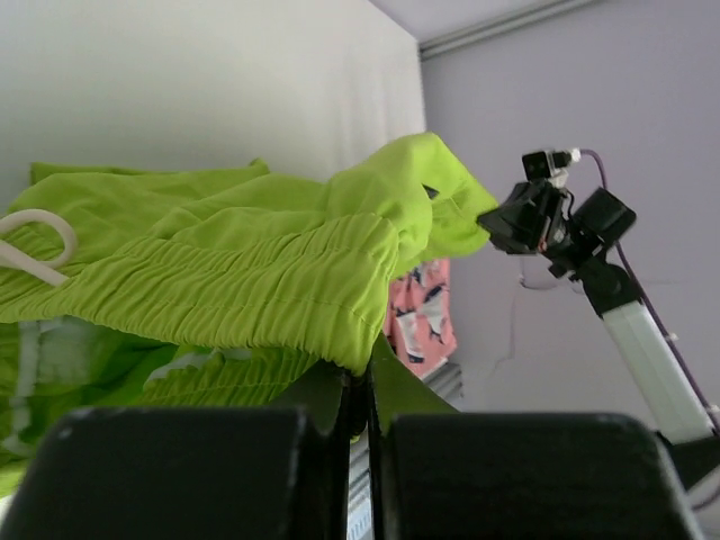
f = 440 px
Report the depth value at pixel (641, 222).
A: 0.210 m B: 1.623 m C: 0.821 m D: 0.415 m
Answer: C
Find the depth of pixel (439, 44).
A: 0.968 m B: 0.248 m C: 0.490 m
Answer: A
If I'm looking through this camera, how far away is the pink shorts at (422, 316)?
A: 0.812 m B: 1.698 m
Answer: A
